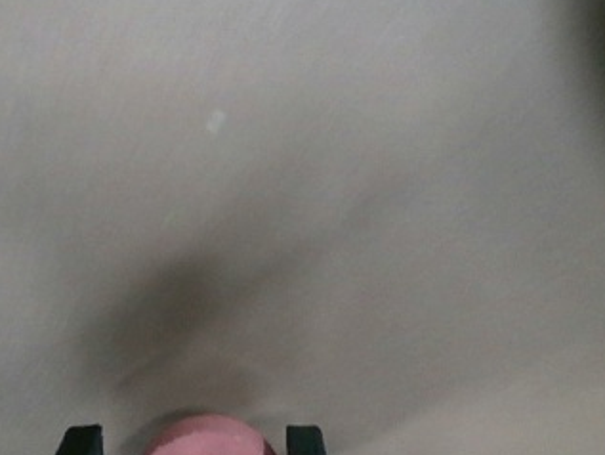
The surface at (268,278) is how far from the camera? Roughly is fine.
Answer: 162mm
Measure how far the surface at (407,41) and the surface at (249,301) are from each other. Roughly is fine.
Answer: 65mm
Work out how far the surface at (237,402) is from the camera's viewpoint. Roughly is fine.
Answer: 168mm
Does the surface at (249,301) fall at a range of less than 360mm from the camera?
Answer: yes
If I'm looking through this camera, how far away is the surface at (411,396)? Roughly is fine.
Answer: 174mm
